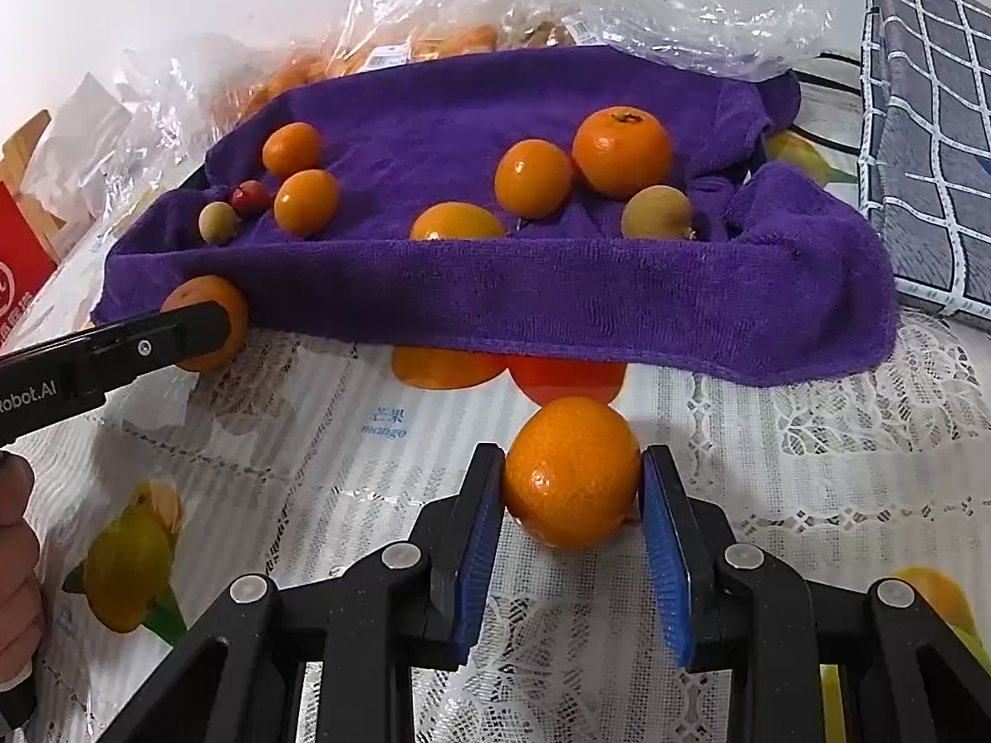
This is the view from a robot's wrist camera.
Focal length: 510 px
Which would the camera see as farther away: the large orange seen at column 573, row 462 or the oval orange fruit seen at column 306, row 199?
oval orange fruit
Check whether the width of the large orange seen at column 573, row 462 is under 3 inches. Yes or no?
yes
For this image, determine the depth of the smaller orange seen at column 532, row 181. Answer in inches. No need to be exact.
8
